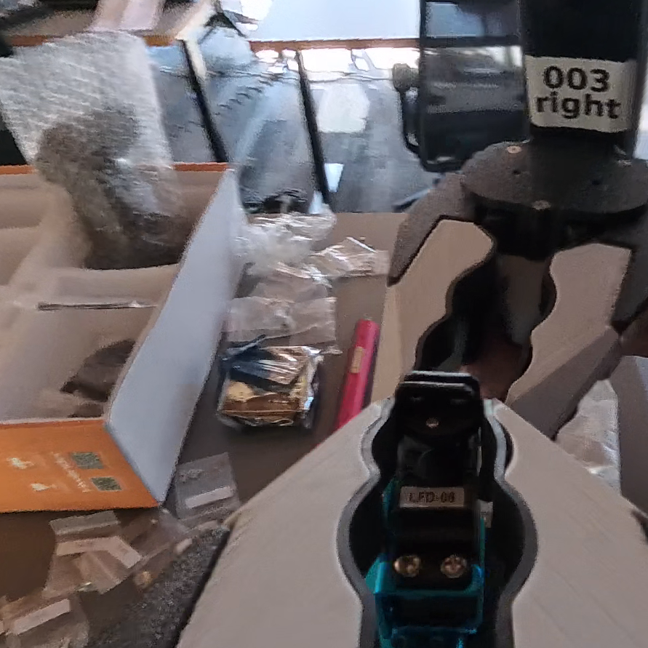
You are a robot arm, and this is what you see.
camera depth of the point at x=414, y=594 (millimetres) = 119
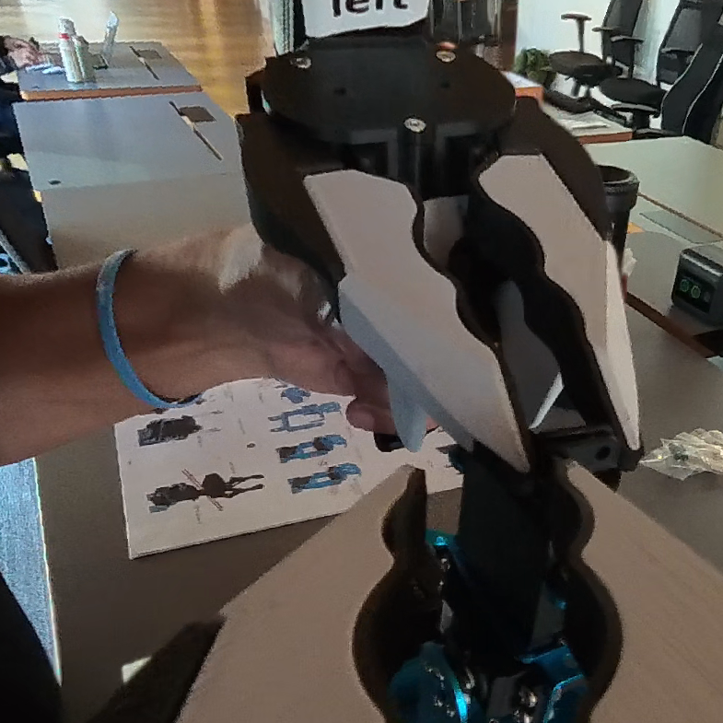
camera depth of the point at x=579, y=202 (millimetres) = 204
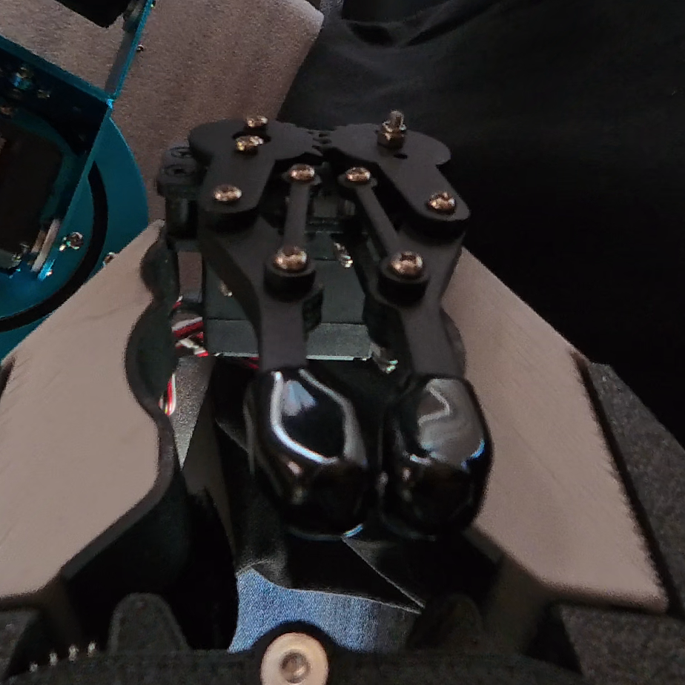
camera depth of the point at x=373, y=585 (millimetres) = 317
